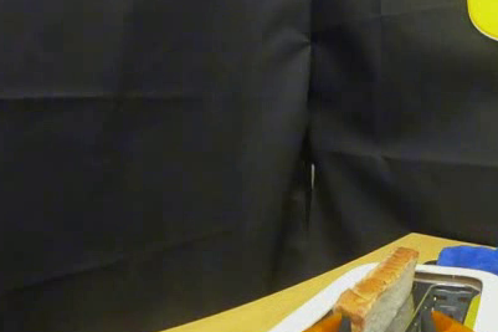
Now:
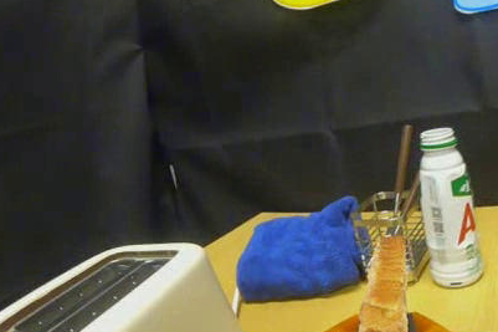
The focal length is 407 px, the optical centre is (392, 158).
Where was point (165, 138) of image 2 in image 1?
[317, 137]
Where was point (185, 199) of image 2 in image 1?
[321, 200]
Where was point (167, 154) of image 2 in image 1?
[314, 153]
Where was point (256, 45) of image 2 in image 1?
[445, 67]
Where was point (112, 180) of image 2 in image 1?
[253, 170]
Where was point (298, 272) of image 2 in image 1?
out of view
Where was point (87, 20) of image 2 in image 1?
[259, 3]
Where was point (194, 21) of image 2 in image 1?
[380, 29]
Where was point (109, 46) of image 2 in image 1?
[278, 35]
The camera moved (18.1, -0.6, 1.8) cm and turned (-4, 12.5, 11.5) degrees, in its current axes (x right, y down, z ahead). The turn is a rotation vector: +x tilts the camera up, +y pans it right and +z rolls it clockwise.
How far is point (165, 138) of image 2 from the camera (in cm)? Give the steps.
Match in image 1: (317, 137)
Lens distortion: too large to triangulate
Depth ≈ 100.9 cm
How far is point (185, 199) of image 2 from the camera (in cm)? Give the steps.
Match in image 1: (321, 200)
Lens distortion: too large to triangulate
Depth ≈ 104.4 cm
